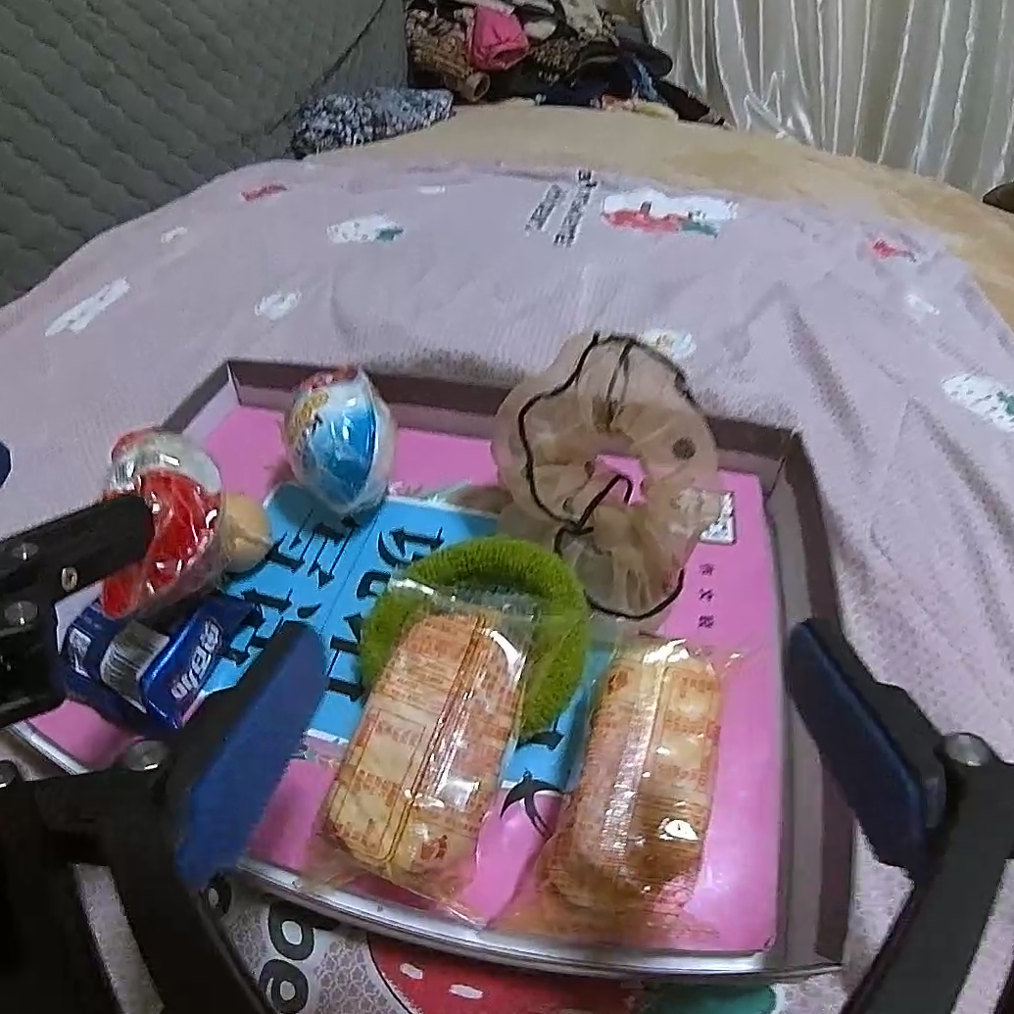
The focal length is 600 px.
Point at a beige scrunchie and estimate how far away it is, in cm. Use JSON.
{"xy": [605, 458], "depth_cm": 22.9}
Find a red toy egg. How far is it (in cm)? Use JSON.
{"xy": [174, 547], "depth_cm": 16.6}
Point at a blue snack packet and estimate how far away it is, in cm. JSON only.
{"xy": [174, 659], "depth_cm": 17.0}
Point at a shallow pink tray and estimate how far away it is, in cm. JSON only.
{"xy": [796, 556], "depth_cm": 23.4}
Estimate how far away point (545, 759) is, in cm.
17.8
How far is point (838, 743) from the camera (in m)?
0.084
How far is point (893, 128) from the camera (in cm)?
190.2
